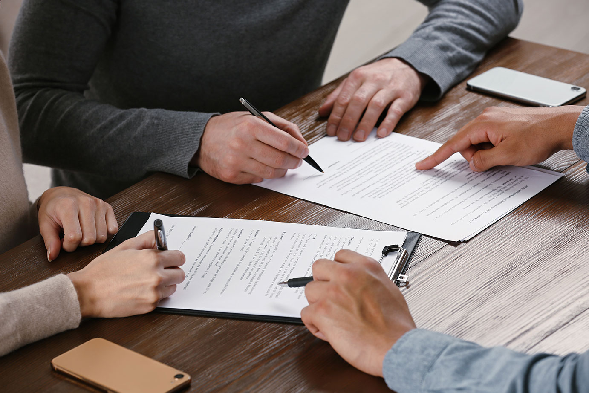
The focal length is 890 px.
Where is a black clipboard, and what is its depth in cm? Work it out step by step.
Pixel: (143, 218)
Opposite edges: (103, 251), (405, 273)
Apparent size = √((405 - 103)² + (273 - 251)²) = 303 px
Physical size ≈ 29.6 cm
Distance = focal length · physical size / apparent size = 890 · 29.6 / 303 = 86.9 cm
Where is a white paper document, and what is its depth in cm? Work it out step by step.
Pixel: (410, 189)
Opposite edges: (257, 183), (553, 181)
Apparent size = √((553 - 257)² + (183 - 181)²) = 296 px
Physical size ≈ 31.1 cm
Distance = focal length · physical size / apparent size = 890 · 31.1 / 296 = 93.5 cm
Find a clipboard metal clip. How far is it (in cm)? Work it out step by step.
Pixel: (395, 263)
Opposite edges: (390, 245), (400, 286)
Apparent size = √((400 - 390)² + (286 - 245)²) = 42 px
Physical size ≈ 3.8 cm
Distance = focal length · physical size / apparent size = 890 · 3.8 / 42 = 80.5 cm
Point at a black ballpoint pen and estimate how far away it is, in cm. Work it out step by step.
Pixel: (271, 123)
Opposite edges: (240, 98), (324, 172)
Apparent size = √((324 - 240)² + (172 - 98)²) = 112 px
Physical size ≈ 12.4 cm
Distance = focal length · physical size / apparent size = 890 · 12.4 / 112 = 98.5 cm
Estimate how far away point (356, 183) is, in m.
0.939
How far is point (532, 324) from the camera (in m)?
0.734
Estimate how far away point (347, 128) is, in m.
1.045
